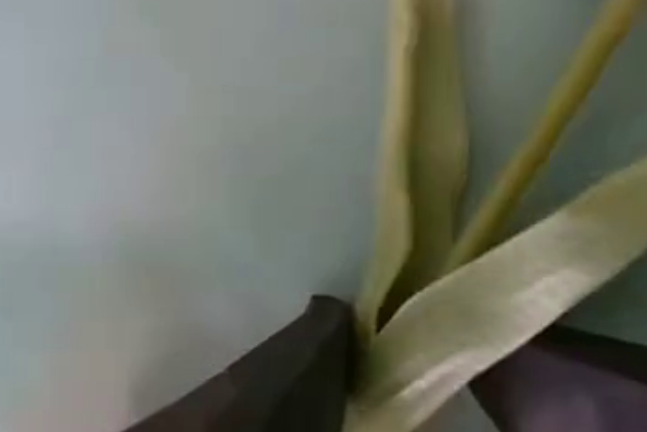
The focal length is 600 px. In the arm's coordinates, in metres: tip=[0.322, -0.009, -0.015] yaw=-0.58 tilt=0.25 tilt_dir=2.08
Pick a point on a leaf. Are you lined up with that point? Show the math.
Leaf: pixel (425, 136)
Spot straight below the gripper: (455, 320)
Gap right in the picture ~ -0.003 m
Gap up in the picture ~ 0.035 m
Picture right, in the arm's axes = (cos(yaw), sin(yaw)) = (cos(-0.58), sin(-0.58)) = (0.836, -0.548)
Picture up, in the arm's axes = (-sin(yaw), cos(yaw)) = (0.548, 0.836)
Move = gap right * picture right + gap up * picture up = -0.003 * (0.836, -0.548) + 0.035 * (0.548, 0.836) = (0.017, 0.031) m
New position = tip + move = (0.322, -0.009) + (0.017, 0.031) = (0.339, 0.022) m
Length of the move = sqrt(0.017**2 + 0.031**2) = 0.035 m
Lined up (within 0.02 m)? 0.035 >= 0.02, so no
